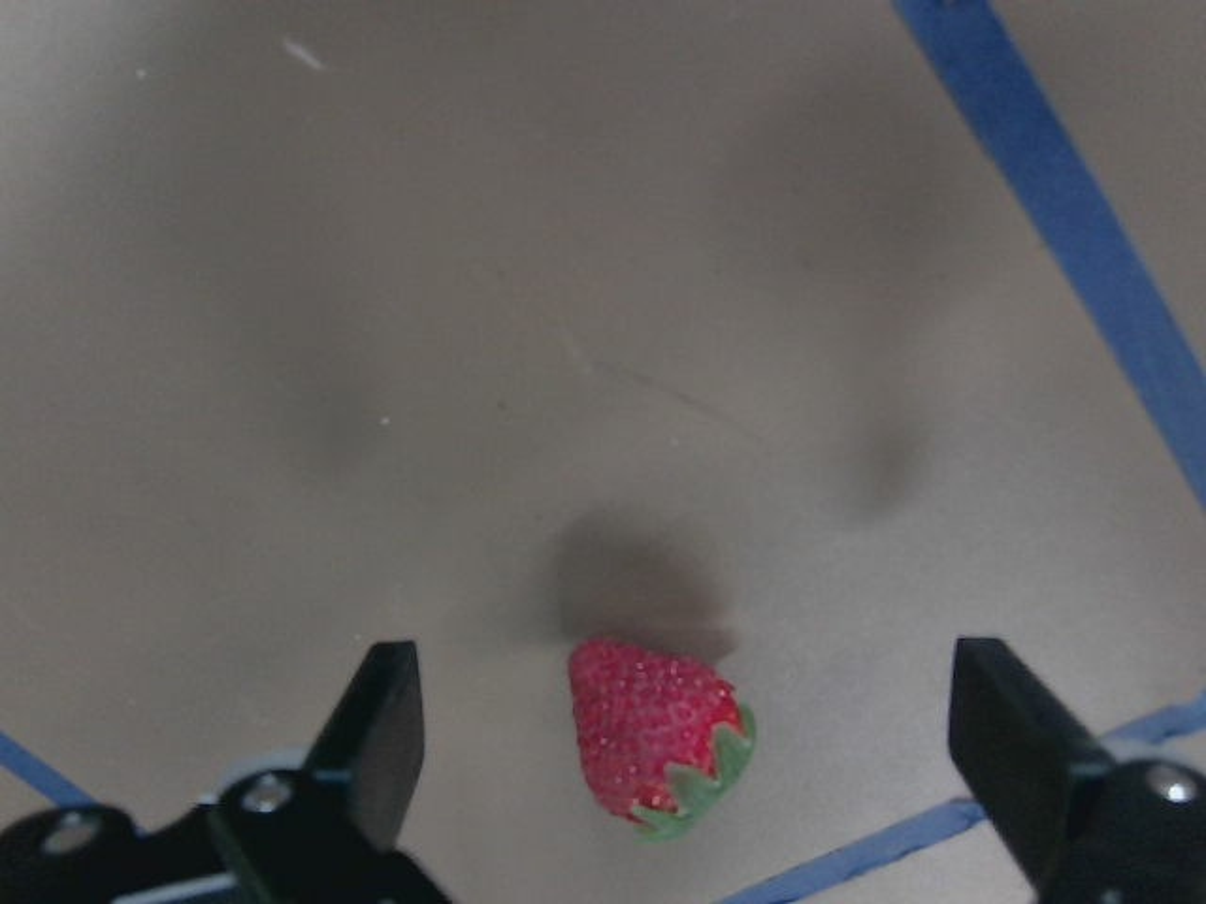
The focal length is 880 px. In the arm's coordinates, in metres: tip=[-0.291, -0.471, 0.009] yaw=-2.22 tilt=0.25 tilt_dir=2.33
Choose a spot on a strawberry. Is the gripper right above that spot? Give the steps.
Strawberry: pixel (664, 729)
Going straight down, the gripper lands at: (681, 663)
Gap right in the image: about -0.003 m
Gap up in the image: about -0.004 m
Image right, in the arm's axes = (cos(yaw), sin(yaw)) = (cos(-2.22), sin(-2.22)) = (-0.605, -0.797)
Image up, in the arm's axes = (-sin(yaw), cos(yaw)) = (0.797, -0.605)
Move = gap right * image right + gap up * image up = -0.003 * (-0.605, -0.797) + (-0.004) * (0.797, -0.605) = (-0.001, 0.005) m
New position = tip + move = (-0.291, -0.471) + (-0.001, 0.005) = (-0.292, -0.466) m
Distance to move = sqrt((-0.001)^2 + 0.005^2) = 0.005 m
Lined up (within 0.02 m)? 0.005 < 0.02, so yes
